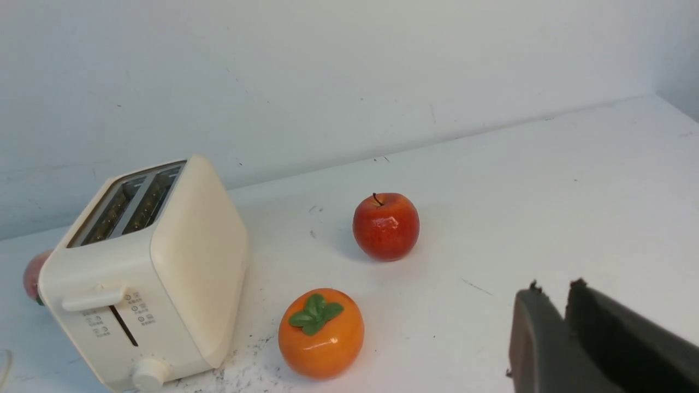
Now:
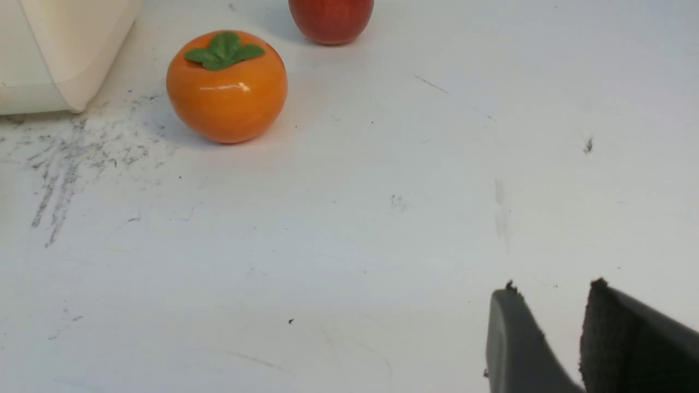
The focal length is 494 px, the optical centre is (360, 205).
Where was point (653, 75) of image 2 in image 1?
[669, 243]
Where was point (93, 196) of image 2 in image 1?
out of view
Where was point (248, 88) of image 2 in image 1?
[336, 340]
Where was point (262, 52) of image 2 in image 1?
[342, 308]
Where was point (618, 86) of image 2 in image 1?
[638, 261]
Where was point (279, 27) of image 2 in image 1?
[350, 247]
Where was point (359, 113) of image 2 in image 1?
[423, 329]
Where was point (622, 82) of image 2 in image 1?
[641, 256]
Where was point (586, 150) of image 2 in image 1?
hidden
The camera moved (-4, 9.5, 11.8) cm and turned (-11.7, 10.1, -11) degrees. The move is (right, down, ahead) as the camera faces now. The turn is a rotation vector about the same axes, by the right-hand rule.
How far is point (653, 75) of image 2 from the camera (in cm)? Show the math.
In image 1: (669, 243)
Lens distortion: small
Without the rotation = (669, 243) rotated by (11.7, -10.1, 11) degrees = (556, 189)
Parallax in y = 189 - 75 = 114 px
Pixels from centre = 189 - 205 = -16 px
Depth = (focal length * move down - pixels from centre * move ahead) / parallax = (494 * 9.5 - (-16) * 11.8) / 114 = (4693 - (-188.8)) / 114 = 4881.8 / 114 = 42.8 cm
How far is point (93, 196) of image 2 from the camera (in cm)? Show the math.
In image 1: out of view, so can't triangulate
Estimated depth ~ 32.2 cm
